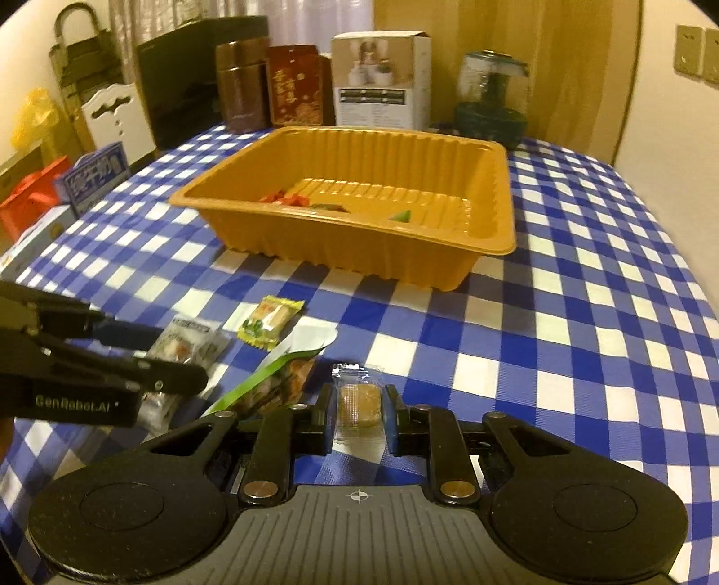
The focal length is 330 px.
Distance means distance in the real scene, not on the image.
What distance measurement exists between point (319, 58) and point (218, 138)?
255 millimetres

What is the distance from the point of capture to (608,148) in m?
0.481

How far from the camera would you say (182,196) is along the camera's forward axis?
0.252 m

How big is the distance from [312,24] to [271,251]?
1.482 m

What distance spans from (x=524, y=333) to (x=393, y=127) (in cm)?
40.9

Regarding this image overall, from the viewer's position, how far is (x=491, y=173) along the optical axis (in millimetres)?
283

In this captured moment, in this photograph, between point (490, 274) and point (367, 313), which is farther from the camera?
point (490, 274)

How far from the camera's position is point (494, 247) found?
0.181 metres

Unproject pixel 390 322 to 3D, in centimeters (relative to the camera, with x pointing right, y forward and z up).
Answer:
(2.2, 23.1, -0.8)

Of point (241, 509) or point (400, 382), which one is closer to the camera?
point (241, 509)

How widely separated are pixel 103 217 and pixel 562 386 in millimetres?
568

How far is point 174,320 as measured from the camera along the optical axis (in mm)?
208

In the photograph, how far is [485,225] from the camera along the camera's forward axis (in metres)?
0.236

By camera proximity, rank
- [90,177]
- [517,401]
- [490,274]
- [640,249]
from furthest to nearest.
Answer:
[90,177] → [640,249] → [490,274] → [517,401]

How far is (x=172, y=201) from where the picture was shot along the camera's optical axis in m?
0.247

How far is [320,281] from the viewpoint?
262mm

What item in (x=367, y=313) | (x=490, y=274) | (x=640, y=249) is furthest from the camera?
(x=640, y=249)

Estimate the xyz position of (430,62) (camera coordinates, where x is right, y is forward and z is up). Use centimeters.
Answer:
(13.3, 48.7, 46.1)

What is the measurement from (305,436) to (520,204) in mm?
373

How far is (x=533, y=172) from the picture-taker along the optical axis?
1.396ft

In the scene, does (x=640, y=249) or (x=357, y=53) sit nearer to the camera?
(x=640, y=249)

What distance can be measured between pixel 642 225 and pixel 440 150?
0.315 meters

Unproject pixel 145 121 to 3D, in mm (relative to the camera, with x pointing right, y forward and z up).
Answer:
(-1000, 1149, 887)
